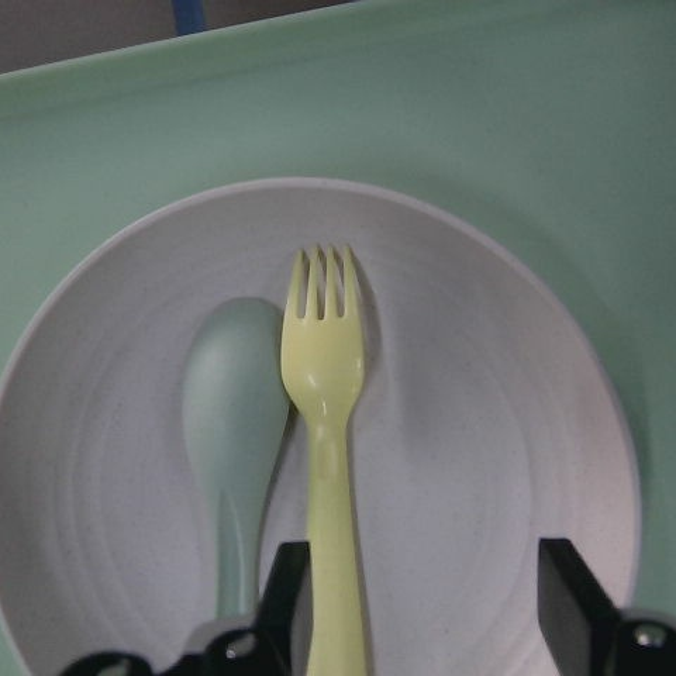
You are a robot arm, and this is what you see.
How far forward along the tool axis does the fork sit relative to the gripper's fingertips? Answer in a sentence. Answer: Along where the gripper points, the separation between its tips and the fork is 45 mm.
lateral delta fingertips to the plate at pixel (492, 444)
Answer in a sentence. Answer: I need to move sideways to line up with the plate, and the move is 25 mm right.
How much do I need to move up or down, in my own frame, to center the gripper on the spoon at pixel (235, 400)? Answer in a sentence. Answer: The TCP, moving up or down in the tool frame to center on the spoon, needs to go 35 mm up.
How far in the gripper's pointing direction does the spoon lie beyond the fingertips? Answer in a sentence. Answer: Measured along the approach axis, the fingertips are short of the spoon by 44 mm.
Along the approach direction, how far is the plate past the fingertips? Answer in a sentence. Answer: Only counting the approach direction, the plate is forward of the fingertip plane by 52 mm.
